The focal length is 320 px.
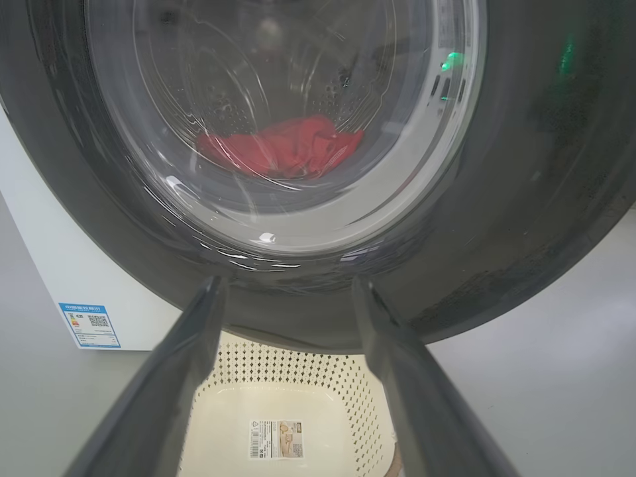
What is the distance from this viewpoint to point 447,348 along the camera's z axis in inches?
27.81

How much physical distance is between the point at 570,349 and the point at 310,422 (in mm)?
660

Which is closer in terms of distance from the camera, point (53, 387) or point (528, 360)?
point (53, 387)

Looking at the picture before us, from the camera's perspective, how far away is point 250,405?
1.706ft

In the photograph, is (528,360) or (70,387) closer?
(70,387)

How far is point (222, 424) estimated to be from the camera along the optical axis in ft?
1.596

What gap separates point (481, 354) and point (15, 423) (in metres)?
0.865

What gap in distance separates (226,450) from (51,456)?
0.822 ft

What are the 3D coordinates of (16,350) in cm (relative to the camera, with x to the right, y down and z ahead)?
(-54.2, 20.1, 51.6)

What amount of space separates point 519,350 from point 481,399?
0.200 metres

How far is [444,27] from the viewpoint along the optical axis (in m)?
0.344

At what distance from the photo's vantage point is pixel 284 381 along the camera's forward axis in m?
0.562

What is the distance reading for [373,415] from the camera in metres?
0.409

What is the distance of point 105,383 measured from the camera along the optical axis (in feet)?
1.664

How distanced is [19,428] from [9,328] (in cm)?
22.0

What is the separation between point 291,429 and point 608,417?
631 mm

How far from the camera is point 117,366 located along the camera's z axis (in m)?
0.539

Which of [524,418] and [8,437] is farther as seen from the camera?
[524,418]

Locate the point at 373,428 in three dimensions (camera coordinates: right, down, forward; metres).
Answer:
(0.070, 0.237, 0.398)

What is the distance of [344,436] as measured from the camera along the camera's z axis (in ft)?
1.549

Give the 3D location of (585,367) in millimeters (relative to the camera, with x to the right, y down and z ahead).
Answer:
(599, 289, 742)
